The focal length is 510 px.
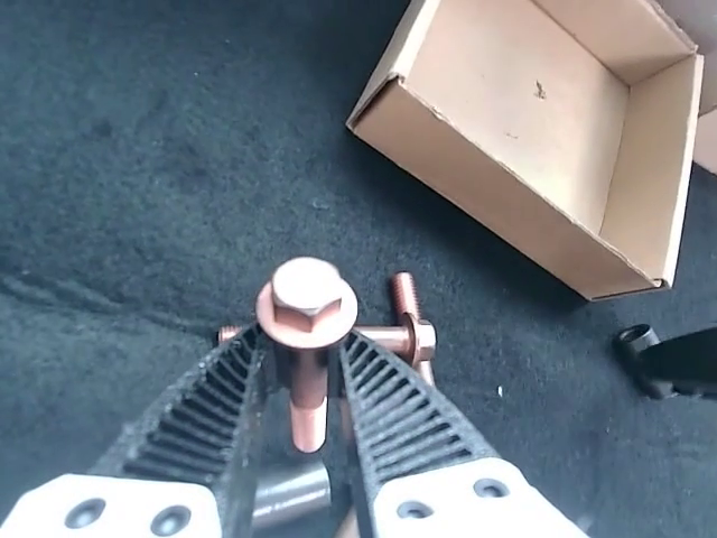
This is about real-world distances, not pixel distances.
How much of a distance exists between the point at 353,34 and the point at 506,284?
0.130 meters

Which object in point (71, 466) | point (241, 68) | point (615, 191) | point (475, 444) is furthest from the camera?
point (615, 191)

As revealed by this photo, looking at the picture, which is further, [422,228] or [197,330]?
[422,228]

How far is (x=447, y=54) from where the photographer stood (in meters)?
0.241

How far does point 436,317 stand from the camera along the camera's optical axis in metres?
0.207

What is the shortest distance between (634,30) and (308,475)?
11.10 inches

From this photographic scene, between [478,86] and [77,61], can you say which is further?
[478,86]

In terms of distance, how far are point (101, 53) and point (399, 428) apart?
0.162m

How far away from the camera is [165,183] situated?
0.173 m

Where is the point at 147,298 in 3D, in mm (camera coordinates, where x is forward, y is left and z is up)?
(161, 63, -11)

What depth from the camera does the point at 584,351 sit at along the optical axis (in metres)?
0.238

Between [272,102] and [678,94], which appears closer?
[272,102]

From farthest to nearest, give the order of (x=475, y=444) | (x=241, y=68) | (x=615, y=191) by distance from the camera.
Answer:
(x=615, y=191) > (x=241, y=68) > (x=475, y=444)

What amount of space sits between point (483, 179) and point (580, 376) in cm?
10.4

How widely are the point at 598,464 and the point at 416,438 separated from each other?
17.9 cm

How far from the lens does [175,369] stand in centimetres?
15.9

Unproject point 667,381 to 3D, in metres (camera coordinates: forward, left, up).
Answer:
(0.227, -0.142, -0.053)

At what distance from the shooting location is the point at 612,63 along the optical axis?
0.294 metres

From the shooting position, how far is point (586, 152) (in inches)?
10.66

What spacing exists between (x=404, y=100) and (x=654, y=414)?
7.67 inches

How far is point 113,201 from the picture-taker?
6.46 inches

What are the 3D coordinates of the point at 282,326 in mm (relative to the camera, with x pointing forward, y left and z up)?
(106, 14, -13)

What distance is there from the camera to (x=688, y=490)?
0.246 meters
